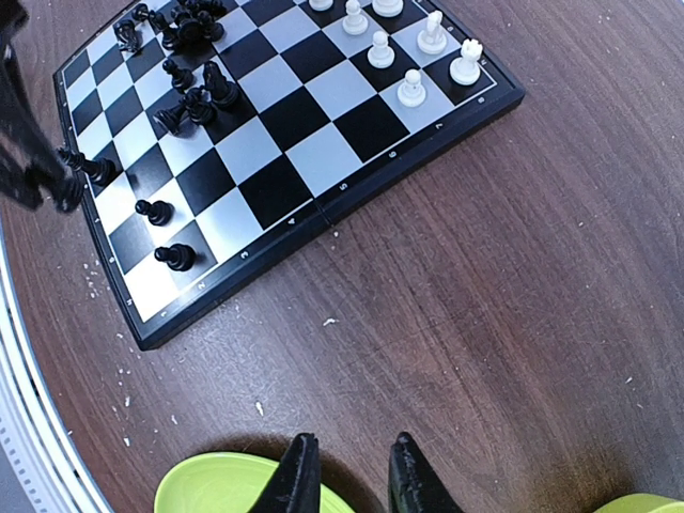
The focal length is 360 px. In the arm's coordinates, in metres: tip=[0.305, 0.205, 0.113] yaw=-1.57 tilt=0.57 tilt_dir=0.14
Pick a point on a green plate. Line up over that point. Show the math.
Green plate: pixel (215, 481)
Where the gripper would land: (369, 378)
Offset right in the picture ≈ -0.098 m
Offset up in the picture ≈ -0.074 m
Picture right, in the arm's axes = (cos(yaw), sin(yaw)) = (cos(-1.57), sin(-1.57)) = (0.001, -1.000)
Picture up, in the arm's axes = (-sin(yaw), cos(yaw)) = (1.000, 0.001)
Move = offset right × picture right + offset up × picture up = -0.098 × (0.001, -1.000) + (-0.074) × (1.000, 0.001) = (-0.074, 0.098) m
New position = tip + move = (0.305, 0.205) + (-0.074, 0.098) = (0.231, 0.303) m
Length of the move = √((-0.074)² + 0.098²) = 0.123 m
Lined up before the move (within 0.02 m)? 0.123 ≥ 0.02, so no
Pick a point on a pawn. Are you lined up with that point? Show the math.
Pawn: pixel (381, 56)
Where the gripper would land: (369, 378)
Offset right in the picture ≈ 0.014 m
Offset up in the picture ≈ 0.180 m
Picture right, in the arm's axes = (cos(yaw), sin(yaw)) = (cos(-1.57), sin(-1.57)) = (0.001, -1.000)
Picture up, in the arm's axes = (-sin(yaw), cos(yaw)) = (1.000, 0.001)
Move = offset right × picture right + offset up × picture up = 0.014 × (0.001, -1.000) + 0.180 × (1.000, 0.001) = (0.180, -0.014) m
New position = tip + move = (0.305, 0.205) + (0.180, -0.014) = (0.485, 0.191) m
Length of the move = √(0.180² + (-0.014)²) = 0.181 m
Lined up (within 0.02 m)? 0.181 ≥ 0.02, so no
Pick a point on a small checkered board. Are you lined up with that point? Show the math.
Small checkered board: pixel (319, 134)
Where the gripper would land: (369, 378)
Offset right in the picture ≈ -0.024 m
Offset up in the picture ≈ 0.135 m
Picture right, in the arm's axes = (cos(yaw), sin(yaw)) = (cos(-1.57), sin(-1.57)) = (0.001, -1.000)
Picture up, in the arm's axes = (-sin(yaw), cos(yaw)) = (1.000, 0.001)
Move = offset right × picture right + offset up × picture up = -0.024 × (0.001, -1.000) + 0.135 × (1.000, 0.001) = (0.135, 0.024) m
New position = tip + move = (0.305, 0.205) + (0.135, 0.024) = (0.440, 0.229) m
Length of the move = √(0.135² + 0.024²) = 0.137 m
Lined up (within 0.02 m)? 0.137 ≥ 0.02, so no
